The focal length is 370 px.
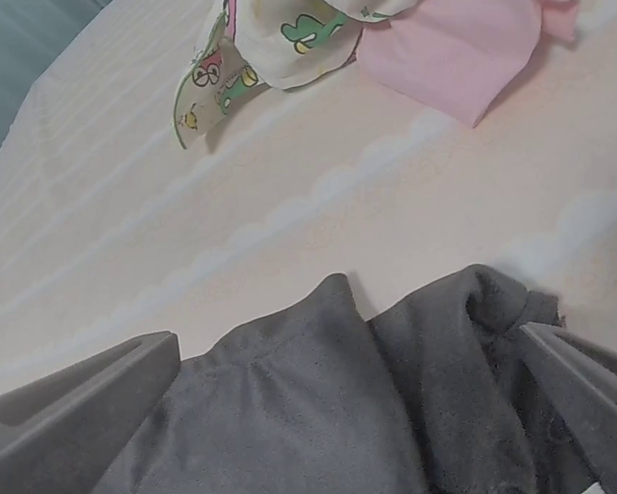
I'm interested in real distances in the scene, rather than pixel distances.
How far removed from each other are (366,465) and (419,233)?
8.8cm

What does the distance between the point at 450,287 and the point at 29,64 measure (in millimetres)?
1975

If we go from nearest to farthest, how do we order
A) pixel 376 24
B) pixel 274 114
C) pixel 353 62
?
pixel 376 24
pixel 353 62
pixel 274 114

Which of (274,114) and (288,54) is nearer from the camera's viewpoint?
(288,54)

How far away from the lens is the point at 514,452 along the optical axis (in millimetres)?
95

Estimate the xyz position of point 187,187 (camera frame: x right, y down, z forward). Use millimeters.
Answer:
(-85, -39, 253)

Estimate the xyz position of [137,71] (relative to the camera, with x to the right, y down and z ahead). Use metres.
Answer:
(-0.229, -0.216, 0.424)

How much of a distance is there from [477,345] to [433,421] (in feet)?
0.087

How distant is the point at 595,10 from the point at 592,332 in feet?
0.494

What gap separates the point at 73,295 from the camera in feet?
0.963

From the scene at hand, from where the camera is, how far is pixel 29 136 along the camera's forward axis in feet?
2.285

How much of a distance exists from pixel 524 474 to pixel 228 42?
0.250 meters

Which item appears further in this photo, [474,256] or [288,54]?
[288,54]

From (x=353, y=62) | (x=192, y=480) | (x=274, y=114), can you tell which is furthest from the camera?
(x=274, y=114)

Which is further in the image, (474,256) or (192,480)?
(192,480)

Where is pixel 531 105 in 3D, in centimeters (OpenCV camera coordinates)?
(9.7, -5.7, 13.6)

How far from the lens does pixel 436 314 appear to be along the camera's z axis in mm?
125

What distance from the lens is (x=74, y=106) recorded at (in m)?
0.544

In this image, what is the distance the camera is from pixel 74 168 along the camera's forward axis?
16.16 inches

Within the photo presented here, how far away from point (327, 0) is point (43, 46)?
5.846 feet

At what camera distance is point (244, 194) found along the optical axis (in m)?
0.217

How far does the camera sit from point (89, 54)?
691mm

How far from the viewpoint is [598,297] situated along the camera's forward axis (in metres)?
0.105
